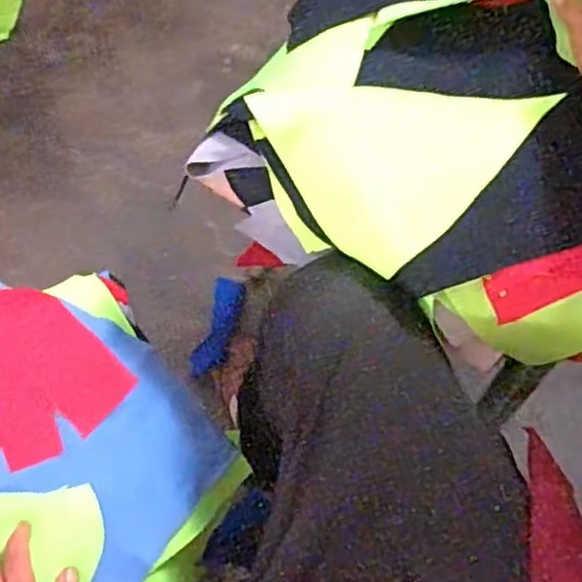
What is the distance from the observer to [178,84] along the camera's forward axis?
1.077 m

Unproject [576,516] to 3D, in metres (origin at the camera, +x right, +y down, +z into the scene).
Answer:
(0.175, 0.140, 0.471)

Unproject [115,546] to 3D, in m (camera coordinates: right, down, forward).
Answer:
(-0.143, 0.205, 0.569)

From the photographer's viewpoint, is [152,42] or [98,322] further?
[152,42]

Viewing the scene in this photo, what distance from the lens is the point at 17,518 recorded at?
568mm

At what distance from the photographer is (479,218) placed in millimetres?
508

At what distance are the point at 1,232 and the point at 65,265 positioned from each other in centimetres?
10.5

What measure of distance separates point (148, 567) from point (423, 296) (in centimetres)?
30.4

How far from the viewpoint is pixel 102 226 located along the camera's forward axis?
1.025m

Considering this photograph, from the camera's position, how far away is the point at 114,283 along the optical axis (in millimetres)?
695

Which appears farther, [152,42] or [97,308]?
[152,42]

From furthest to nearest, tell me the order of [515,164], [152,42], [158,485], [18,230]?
[152,42] → [18,230] → [158,485] → [515,164]

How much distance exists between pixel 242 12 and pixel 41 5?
0.342 meters

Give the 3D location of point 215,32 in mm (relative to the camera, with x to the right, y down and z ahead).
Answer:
(-126, -424, 1137)

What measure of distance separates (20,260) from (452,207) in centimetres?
70.1

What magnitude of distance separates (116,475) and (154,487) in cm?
3.3

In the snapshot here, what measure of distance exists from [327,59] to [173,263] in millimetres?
527

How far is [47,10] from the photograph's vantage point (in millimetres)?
1144

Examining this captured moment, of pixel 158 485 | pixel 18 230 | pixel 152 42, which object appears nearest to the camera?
pixel 158 485

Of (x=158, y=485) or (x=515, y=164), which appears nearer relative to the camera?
(x=515, y=164)

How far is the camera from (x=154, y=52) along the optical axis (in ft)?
3.631

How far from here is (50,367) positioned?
23.89 inches

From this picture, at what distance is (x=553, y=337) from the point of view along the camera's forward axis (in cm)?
56.0
